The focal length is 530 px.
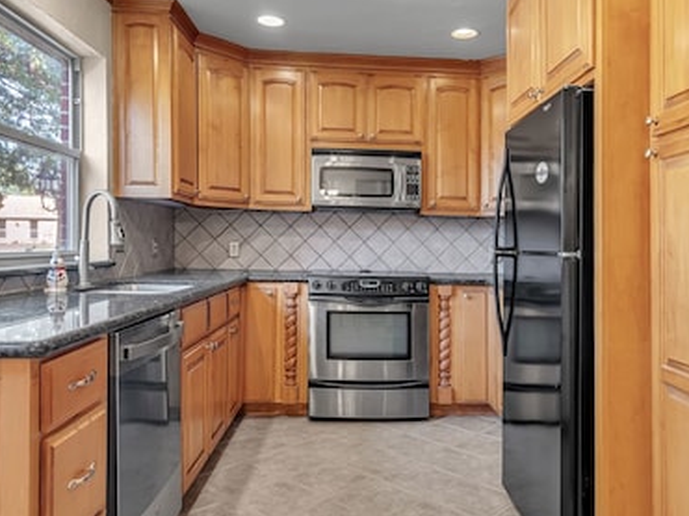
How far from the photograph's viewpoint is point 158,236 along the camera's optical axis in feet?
12.0

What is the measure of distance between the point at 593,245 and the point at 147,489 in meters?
1.66

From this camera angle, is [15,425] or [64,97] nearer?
[15,425]

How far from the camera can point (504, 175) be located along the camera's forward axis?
7.46 feet

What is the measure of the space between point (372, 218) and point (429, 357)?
1166 millimetres

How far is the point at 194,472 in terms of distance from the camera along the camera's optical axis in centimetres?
244

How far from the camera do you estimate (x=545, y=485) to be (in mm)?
1835

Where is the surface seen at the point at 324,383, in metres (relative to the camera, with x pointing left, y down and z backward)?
(0.12, 0.81, -3.46)

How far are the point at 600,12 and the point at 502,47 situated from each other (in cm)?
202

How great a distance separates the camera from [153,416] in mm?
1873

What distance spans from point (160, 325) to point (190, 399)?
0.60 m

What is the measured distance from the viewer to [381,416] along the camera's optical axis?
3432 millimetres

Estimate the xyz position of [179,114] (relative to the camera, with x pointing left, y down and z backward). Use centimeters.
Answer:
(95, -84, -313)

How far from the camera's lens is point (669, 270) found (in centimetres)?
144

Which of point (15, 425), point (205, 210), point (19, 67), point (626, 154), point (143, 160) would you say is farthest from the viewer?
point (205, 210)

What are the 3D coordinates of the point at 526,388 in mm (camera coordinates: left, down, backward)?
(-712, 507, -2025)

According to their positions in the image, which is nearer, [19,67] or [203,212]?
[19,67]

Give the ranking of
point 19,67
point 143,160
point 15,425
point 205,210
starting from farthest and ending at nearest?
point 205,210
point 143,160
point 19,67
point 15,425

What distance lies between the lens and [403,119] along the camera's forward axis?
12.2ft

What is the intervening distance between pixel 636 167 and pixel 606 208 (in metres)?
0.16

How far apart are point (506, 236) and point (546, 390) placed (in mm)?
695

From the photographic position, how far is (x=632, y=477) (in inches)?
62.3
